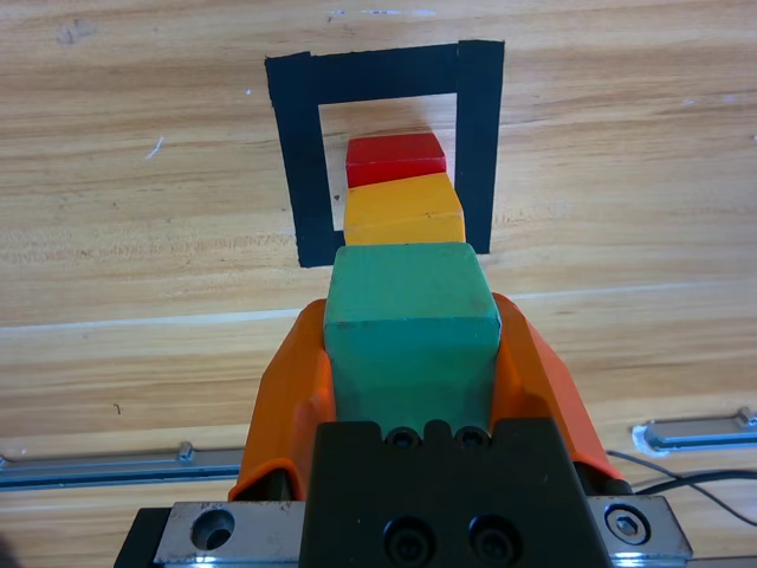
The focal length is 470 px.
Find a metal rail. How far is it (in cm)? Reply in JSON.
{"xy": [693, 436], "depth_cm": 31.5}
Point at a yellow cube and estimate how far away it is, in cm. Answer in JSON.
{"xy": [400, 212], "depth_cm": 15.9}
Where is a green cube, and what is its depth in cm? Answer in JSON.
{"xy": [409, 324], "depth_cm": 10.9}
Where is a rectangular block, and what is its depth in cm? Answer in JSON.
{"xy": [396, 161], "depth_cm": 18.1}
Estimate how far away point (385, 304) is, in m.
0.11
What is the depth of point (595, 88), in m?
0.21
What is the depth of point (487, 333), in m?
0.11
